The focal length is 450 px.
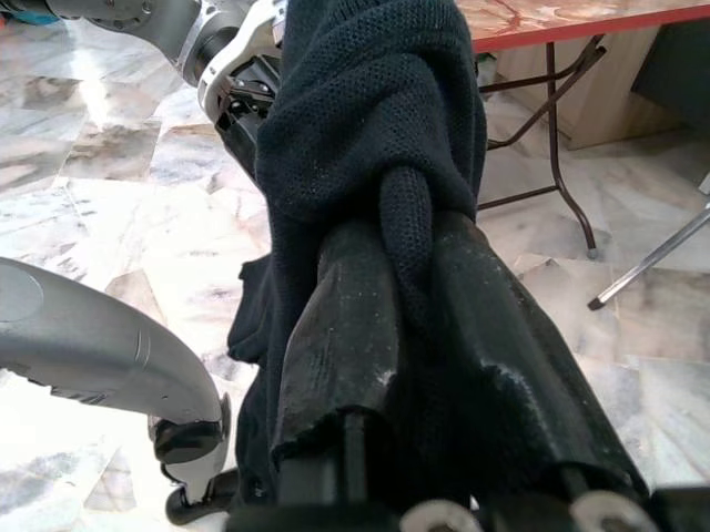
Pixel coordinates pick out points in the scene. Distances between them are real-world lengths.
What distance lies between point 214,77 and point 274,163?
195 millimetres

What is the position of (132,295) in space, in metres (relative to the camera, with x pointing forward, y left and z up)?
(1.138, 0.570, -0.094)

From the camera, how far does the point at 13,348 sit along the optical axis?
298mm

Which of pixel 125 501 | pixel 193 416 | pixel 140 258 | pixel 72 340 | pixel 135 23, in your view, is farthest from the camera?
pixel 140 258

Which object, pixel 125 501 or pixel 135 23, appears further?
pixel 125 501

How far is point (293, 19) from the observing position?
0.345 ft

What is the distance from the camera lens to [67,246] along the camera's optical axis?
128.0 centimetres

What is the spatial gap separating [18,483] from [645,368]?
1266 millimetres

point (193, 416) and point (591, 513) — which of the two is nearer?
point (591, 513)

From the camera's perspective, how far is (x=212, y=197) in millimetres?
1433

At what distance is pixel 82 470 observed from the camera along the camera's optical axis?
0.84 m

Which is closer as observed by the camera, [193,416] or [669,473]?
[193,416]

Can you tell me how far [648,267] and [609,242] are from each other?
7.48 inches

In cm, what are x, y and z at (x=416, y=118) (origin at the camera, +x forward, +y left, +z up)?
(7.6, -1.0, 2.4)

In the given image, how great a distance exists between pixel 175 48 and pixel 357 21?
23.4 centimetres

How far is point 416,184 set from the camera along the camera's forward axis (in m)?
0.07

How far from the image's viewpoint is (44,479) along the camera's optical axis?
32.72 inches

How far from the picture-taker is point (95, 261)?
1.23 metres

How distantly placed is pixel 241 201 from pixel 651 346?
3.819 ft

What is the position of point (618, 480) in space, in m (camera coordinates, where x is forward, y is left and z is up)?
(0.066, -0.038, -0.032)

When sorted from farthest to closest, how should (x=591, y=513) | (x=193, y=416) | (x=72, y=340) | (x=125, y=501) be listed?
1. (x=125, y=501)
2. (x=193, y=416)
3. (x=72, y=340)
4. (x=591, y=513)

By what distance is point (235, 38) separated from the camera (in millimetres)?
242

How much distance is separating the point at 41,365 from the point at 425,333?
13.63 inches
